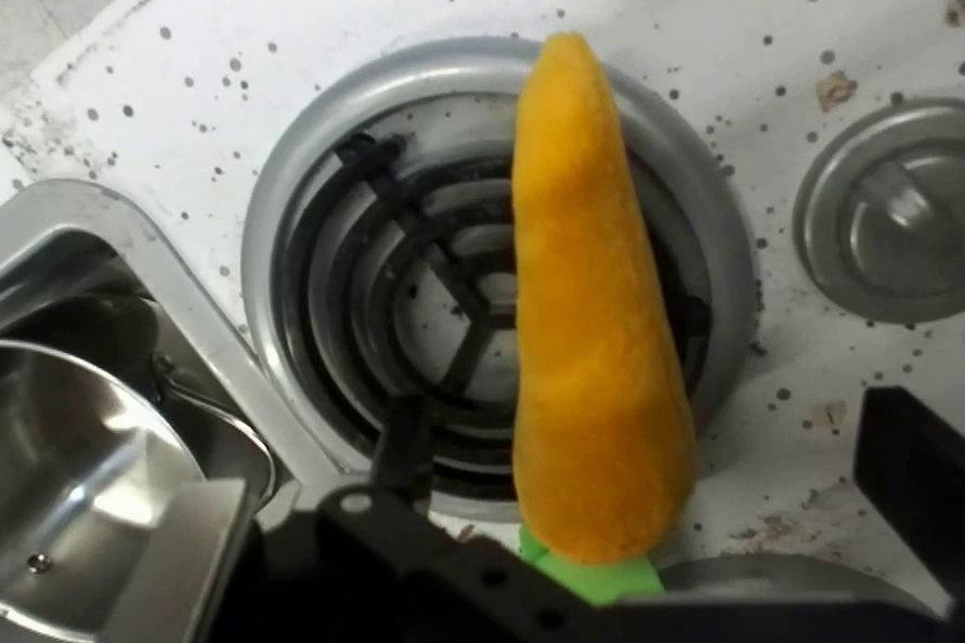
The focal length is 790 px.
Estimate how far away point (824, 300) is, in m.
0.201
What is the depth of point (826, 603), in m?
0.099
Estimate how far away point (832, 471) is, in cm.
22.2
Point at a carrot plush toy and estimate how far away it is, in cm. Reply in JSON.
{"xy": [592, 319], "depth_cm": 16.9}
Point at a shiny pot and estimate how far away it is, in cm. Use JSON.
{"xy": [24, 459], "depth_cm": 34.0}
